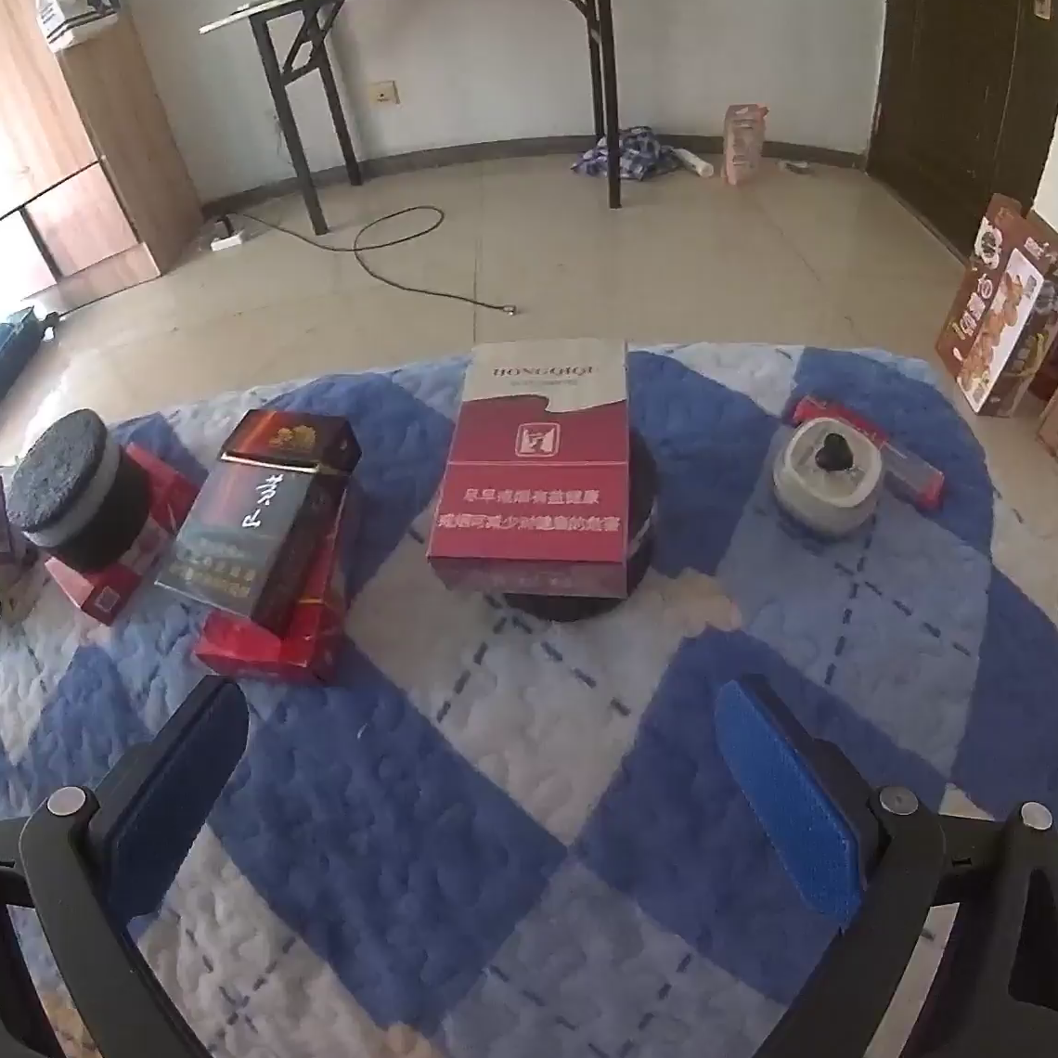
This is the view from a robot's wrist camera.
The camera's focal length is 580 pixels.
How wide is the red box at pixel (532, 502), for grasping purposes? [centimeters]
Close to 5.8 centimeters.
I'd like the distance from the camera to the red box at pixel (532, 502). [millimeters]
It's about 174 millimeters away.
